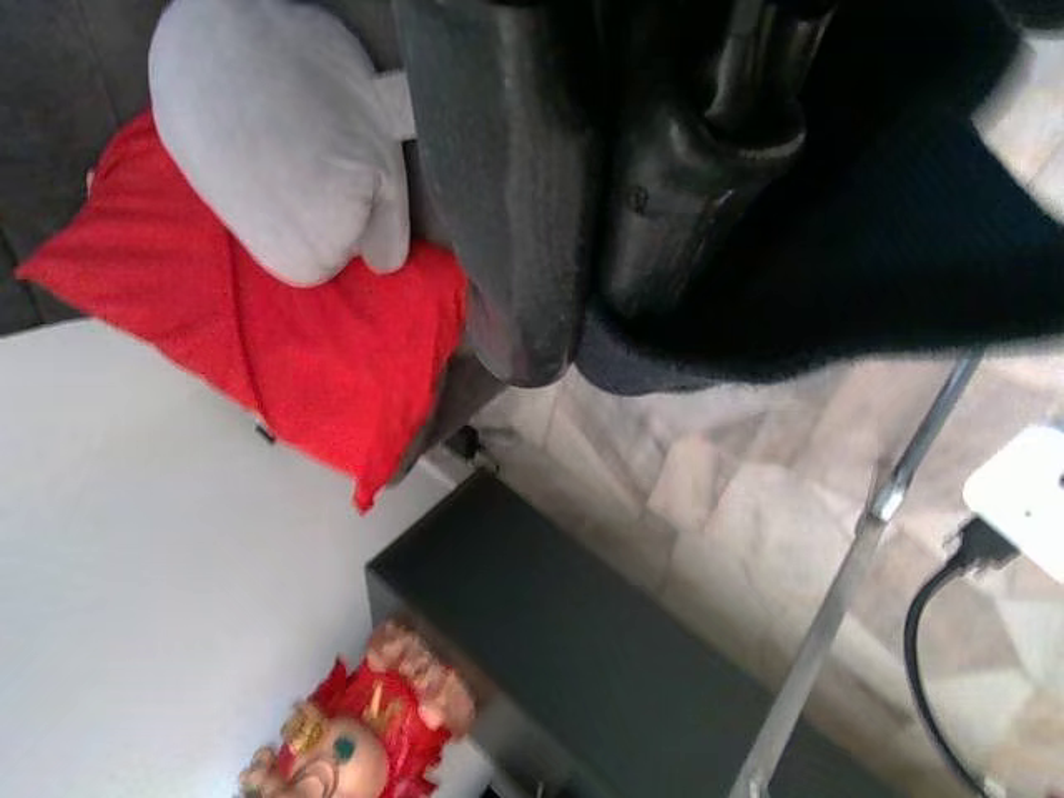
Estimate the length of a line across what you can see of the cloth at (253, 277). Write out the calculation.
Physical size ≈ 51.6 cm
Edges: (97, 171), (433, 400)
Apparent size = √((433 − 97)² + (400 − 171)²) = 407 px
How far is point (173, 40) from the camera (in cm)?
55.8
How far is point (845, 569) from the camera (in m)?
0.65
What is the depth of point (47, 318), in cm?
99.2
